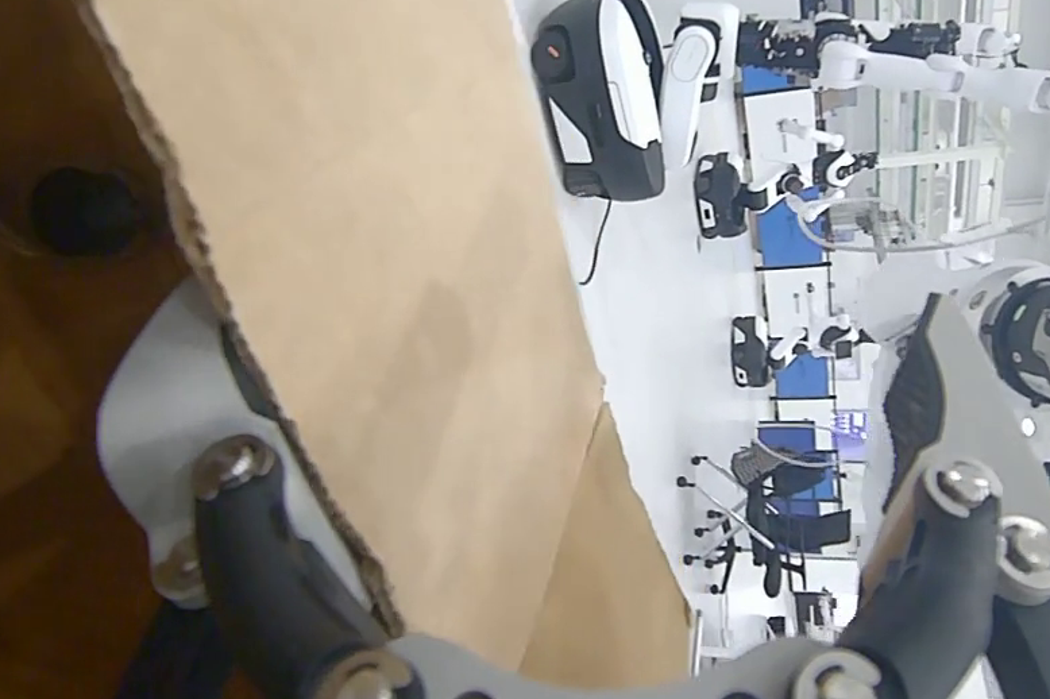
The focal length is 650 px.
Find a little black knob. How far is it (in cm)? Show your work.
Location: (83, 211)
Edge pixels: (83, 256), (95, 172)
Apparent size = √((95 - 83)² + (256 - 172)²) = 85 px
Actual size ≈ 2.5 cm
Depth = focal length × actual size / apparent size = 650 × 2.5 / 85 = 19.1 cm
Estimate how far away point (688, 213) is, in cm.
455.4
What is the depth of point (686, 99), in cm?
217.6
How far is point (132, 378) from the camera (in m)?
0.083
